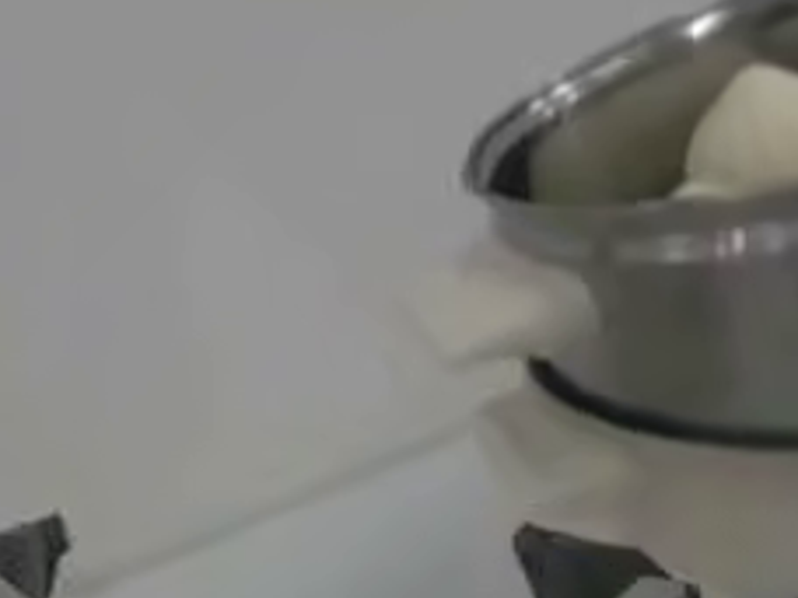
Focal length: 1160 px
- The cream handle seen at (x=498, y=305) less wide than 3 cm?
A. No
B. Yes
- A.
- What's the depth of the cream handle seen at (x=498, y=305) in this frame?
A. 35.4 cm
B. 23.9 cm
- A.
